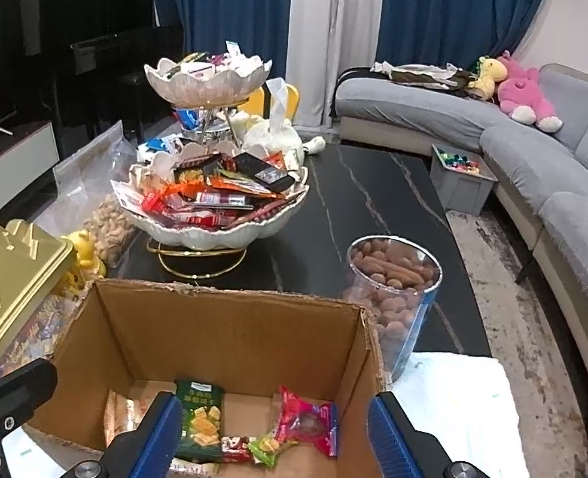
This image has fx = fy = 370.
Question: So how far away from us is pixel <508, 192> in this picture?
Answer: approximately 1345 millimeters

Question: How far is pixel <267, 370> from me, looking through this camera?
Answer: approximately 327 millimeters

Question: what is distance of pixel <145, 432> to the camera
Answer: approximately 83 millimeters

